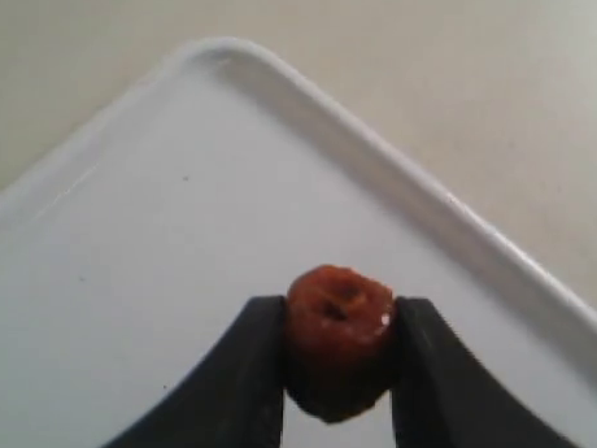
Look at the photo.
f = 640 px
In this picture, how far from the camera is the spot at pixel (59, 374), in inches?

The spot at pixel (59, 374) sits about 9.0 in away.

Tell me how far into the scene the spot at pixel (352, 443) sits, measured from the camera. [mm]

Estimated at 227 mm.

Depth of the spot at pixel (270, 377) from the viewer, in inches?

Its depth is about 4.0 in.

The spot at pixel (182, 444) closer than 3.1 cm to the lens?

No

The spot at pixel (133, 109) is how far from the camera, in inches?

It's roughly 10.2 in from the lens.

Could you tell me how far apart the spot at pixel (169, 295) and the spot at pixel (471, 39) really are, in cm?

About 17.4 cm.

